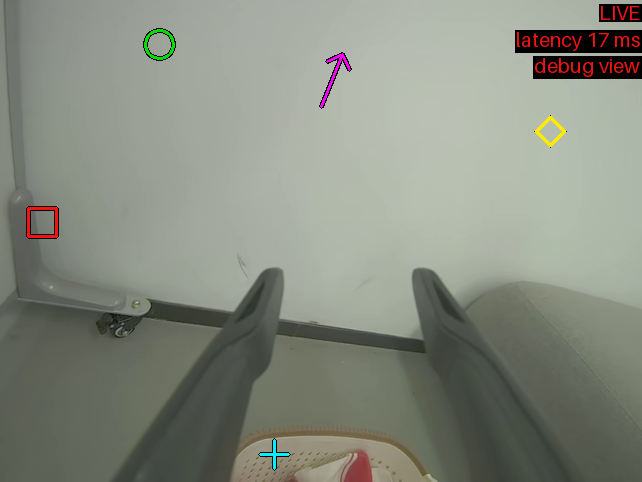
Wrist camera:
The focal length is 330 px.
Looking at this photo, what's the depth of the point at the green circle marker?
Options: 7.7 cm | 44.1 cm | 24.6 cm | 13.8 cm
44.1 cm
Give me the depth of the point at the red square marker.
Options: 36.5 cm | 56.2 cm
56.2 cm
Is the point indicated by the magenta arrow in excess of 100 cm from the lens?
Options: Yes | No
No
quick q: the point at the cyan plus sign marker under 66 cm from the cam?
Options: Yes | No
Yes
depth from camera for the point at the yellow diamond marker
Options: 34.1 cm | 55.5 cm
55.5 cm
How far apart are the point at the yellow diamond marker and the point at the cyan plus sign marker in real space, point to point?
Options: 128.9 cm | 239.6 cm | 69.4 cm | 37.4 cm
69.4 cm
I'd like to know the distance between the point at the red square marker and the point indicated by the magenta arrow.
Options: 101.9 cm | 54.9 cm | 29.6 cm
54.9 cm
